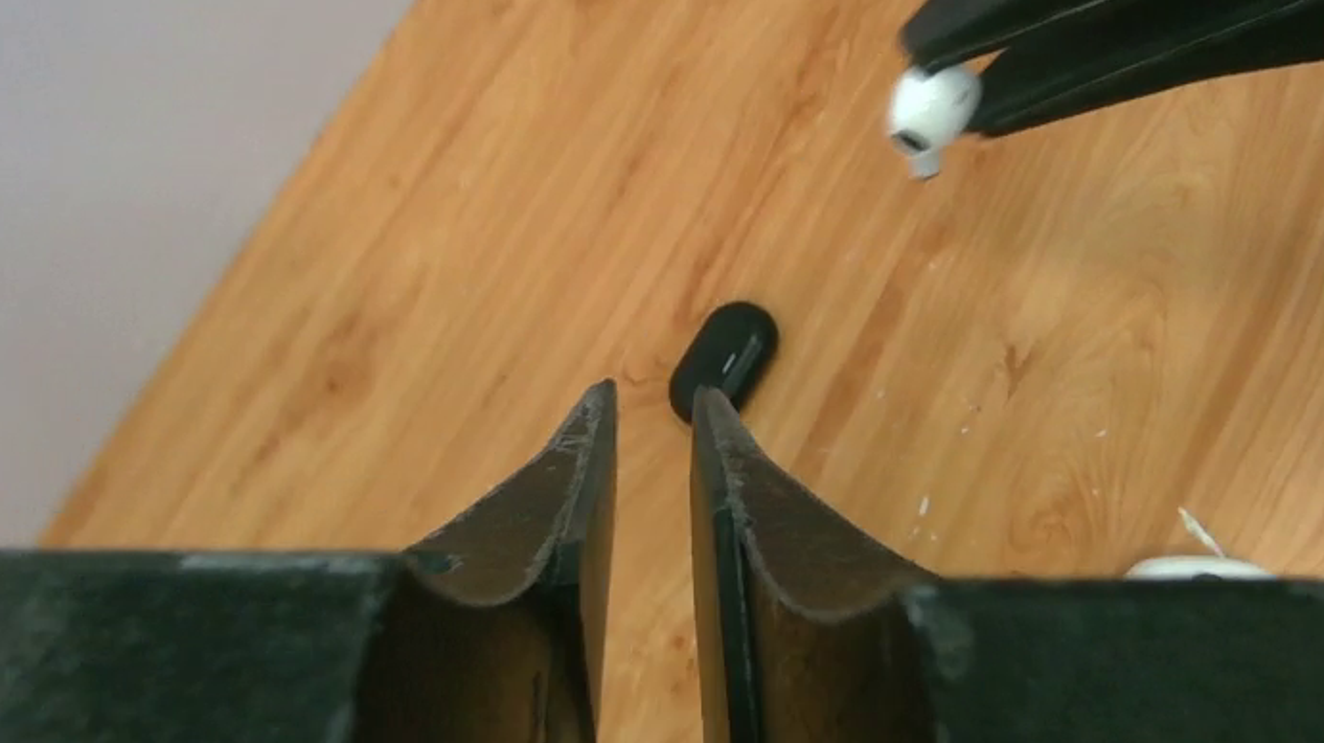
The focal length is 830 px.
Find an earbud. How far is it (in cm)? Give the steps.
Location: (932, 98)
Endpoints: (906, 156), (951, 67)
Size in the image = √((951 - 906)² + (156 - 67)²) = 100 px
True size ≈ 1.7 cm
Distance from the camera = focal length · true size / size in the image = 830 · 1.7 / 100 = 14.1 cm
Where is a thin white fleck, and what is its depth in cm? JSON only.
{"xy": [1192, 523], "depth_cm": 32.1}
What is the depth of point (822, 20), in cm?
48.5
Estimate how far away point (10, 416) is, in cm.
51.4
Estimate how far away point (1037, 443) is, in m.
0.353
